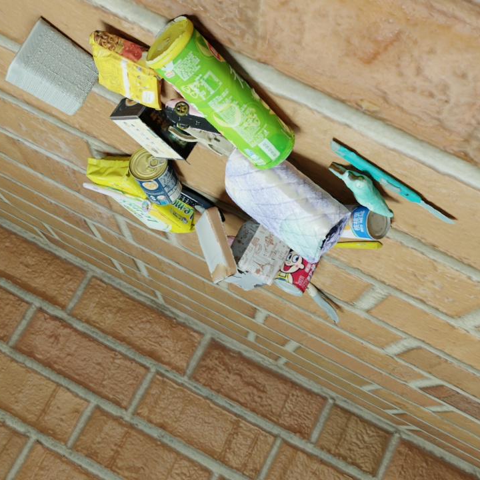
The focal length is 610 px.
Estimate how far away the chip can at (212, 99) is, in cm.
77.0
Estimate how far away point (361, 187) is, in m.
0.834
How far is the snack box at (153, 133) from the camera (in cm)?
99.6
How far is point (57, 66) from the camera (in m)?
0.891
